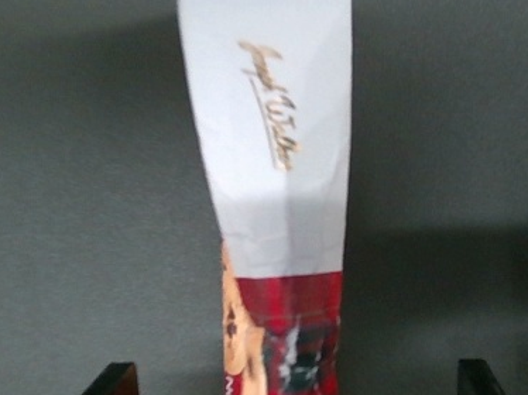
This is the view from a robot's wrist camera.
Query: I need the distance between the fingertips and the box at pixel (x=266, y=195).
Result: 77 mm
